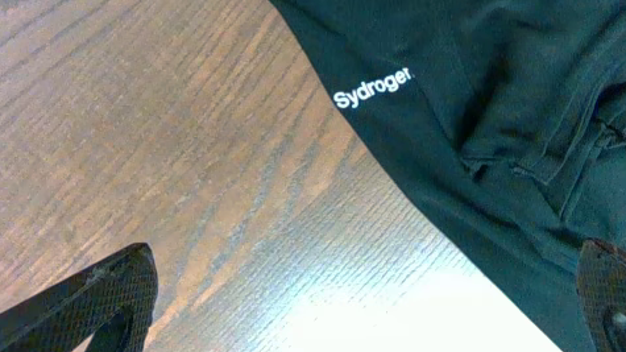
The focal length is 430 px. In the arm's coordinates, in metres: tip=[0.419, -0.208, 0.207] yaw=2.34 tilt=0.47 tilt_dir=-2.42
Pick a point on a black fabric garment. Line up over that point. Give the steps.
Black fabric garment: at (512, 56)
Going straight down, the gripper lands at: (355, 181)
Gap right in the picture ≈ 0.106 m
Gap up in the picture ≈ 0.088 m
Picture right, in the arm's axes = (cos(yaw), sin(yaw)) = (cos(2.34), sin(2.34)) = (-0.696, 0.718)
Picture up, in the arm's axes = (-sin(yaw), cos(yaw)) = (-0.718, -0.696)
Move = gap right · picture right + gap up · picture up = 0.106 · (-0.696, 0.718) + 0.088 · (-0.718, -0.696) = (-0.137, 0.015) m
Target = tip + move = (0.419, -0.208) + (-0.137, 0.015) = (0.282, -0.193) m
Length of the move = √((-0.137)² + 0.015²) = 0.138 m
Lined up before moving (within 0.02 m)? 0.138 ≥ 0.02, so no
